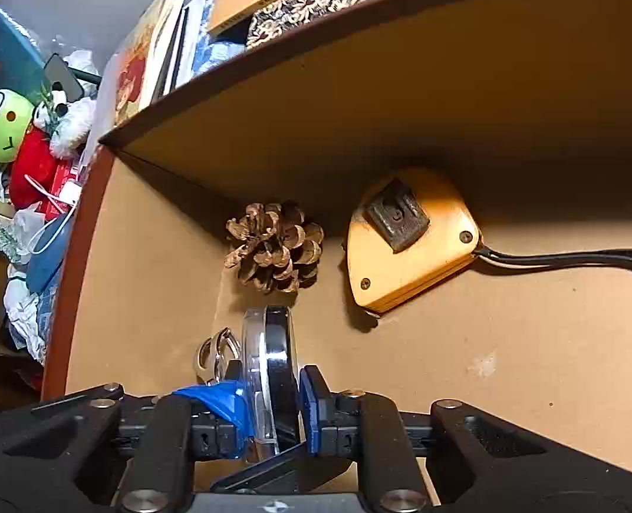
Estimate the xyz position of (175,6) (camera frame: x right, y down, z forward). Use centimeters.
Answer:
(-17.1, -32.1, 47.4)

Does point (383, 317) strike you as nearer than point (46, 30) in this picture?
Yes

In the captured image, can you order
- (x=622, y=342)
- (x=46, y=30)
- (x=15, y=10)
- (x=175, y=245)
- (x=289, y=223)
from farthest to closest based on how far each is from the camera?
(x=46, y=30) → (x=15, y=10) → (x=175, y=245) → (x=289, y=223) → (x=622, y=342)

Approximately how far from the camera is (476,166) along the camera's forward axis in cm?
19.6

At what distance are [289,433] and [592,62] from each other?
0.151 metres

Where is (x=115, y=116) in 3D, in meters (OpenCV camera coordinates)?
(-0.244, -0.175, 0.485)

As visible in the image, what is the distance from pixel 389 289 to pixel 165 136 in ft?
0.437

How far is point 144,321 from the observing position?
9.41 inches

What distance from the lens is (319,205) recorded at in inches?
9.80

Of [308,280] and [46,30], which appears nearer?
[308,280]

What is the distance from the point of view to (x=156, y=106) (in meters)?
0.185

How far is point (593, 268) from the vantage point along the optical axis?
0.156 meters

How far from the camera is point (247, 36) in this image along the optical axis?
0.401m

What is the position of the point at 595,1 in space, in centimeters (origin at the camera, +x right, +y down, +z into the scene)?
(8.1, -7.2, 9.0)

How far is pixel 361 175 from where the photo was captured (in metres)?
0.224

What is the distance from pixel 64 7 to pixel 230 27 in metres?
0.370

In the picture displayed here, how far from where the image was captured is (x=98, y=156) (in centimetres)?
21.5

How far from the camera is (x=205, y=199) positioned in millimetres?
274

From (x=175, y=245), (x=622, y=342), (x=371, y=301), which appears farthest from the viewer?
(x=175, y=245)

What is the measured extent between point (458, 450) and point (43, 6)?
30.63 inches

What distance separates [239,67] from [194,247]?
0.142 m

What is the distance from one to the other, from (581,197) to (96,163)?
0.788 feet

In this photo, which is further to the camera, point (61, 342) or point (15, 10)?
point (15, 10)
